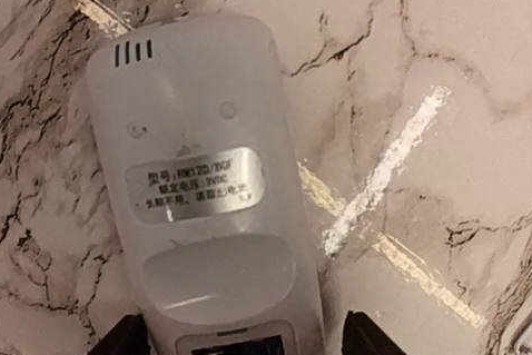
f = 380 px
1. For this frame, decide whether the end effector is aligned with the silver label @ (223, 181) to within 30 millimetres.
Nope
